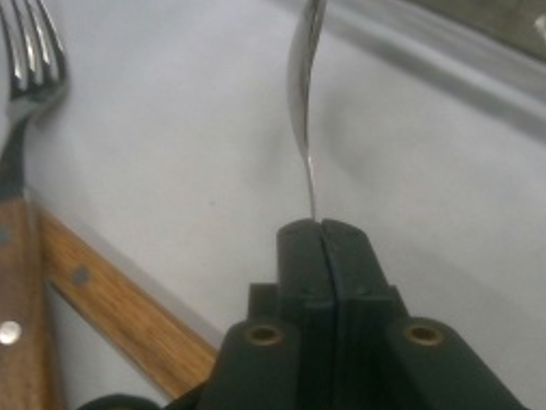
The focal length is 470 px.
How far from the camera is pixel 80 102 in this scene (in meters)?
0.172

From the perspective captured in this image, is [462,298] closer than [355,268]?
No

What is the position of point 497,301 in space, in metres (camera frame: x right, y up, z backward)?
(0.058, -0.025, -0.119)

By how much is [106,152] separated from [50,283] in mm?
50

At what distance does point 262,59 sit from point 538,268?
110mm

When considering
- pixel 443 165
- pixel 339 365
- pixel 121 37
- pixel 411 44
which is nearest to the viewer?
pixel 339 365

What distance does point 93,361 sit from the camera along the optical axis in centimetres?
12.8

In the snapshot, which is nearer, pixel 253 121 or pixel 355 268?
pixel 355 268

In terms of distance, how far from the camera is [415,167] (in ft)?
0.458

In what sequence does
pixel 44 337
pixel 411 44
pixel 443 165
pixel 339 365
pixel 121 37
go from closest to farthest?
1. pixel 339 365
2. pixel 44 337
3. pixel 443 165
4. pixel 411 44
5. pixel 121 37

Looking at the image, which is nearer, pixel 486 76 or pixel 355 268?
pixel 355 268

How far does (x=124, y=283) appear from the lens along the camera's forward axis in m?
0.126

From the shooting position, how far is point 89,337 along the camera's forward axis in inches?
5.15

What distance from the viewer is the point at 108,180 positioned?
0.508 ft

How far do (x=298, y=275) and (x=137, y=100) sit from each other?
0.368 ft

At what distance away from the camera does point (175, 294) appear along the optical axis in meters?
0.133

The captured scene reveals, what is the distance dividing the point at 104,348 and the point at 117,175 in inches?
2.21

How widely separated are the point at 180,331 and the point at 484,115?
0.110 m

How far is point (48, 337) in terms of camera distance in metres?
0.121

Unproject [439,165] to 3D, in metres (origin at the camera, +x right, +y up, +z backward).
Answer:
(0.049, 0.012, -0.139)

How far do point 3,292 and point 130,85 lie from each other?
0.282ft

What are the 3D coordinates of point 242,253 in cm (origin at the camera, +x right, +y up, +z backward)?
(-0.9, -1.4, -13.6)

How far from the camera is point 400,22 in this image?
165 mm
